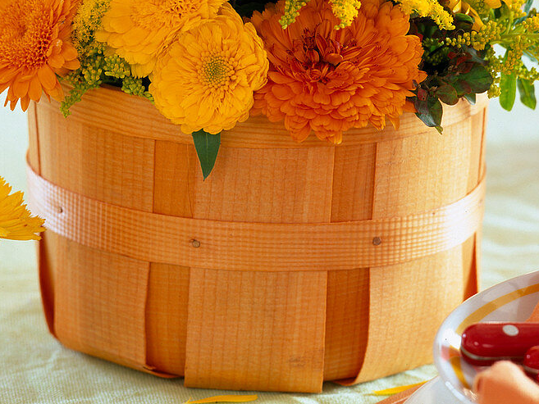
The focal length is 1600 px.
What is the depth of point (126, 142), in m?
0.64
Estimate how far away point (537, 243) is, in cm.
80.9
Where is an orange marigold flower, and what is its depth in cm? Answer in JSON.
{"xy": [336, 66], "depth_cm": 60.7}
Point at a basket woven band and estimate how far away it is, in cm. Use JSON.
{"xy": [254, 235], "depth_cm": 63.1}
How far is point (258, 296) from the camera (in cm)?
64.1
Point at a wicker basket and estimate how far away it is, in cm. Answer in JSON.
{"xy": [252, 242], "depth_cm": 63.2}
